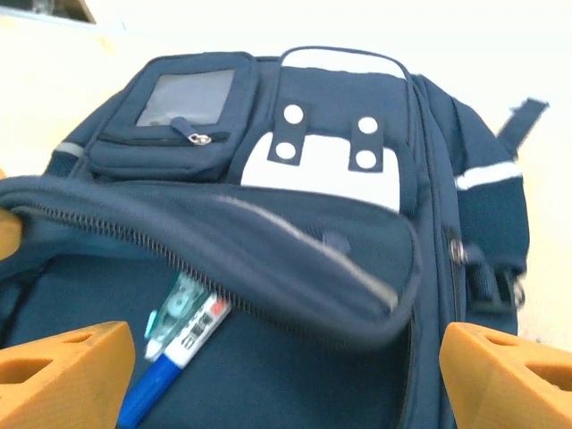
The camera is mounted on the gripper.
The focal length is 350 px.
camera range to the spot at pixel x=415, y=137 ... 27.1 centimetres.
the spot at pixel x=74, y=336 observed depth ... 8.3 centimetres.
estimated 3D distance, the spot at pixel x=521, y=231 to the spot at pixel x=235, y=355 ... 20.8 centimetres.
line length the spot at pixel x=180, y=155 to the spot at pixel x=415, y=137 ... 18.0 centimetres.
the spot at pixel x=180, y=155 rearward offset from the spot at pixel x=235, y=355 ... 7.4 centimetres.
